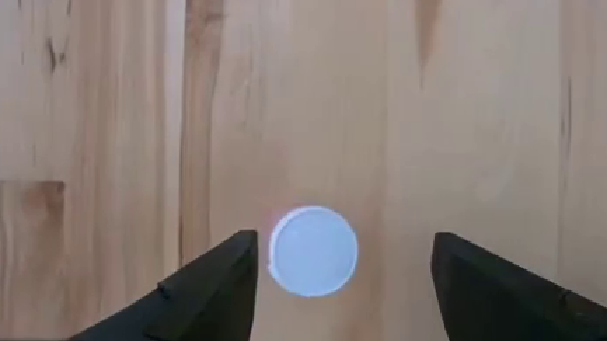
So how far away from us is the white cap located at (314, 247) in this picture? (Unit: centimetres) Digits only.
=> 13.5
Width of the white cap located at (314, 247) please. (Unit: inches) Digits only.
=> 1.0
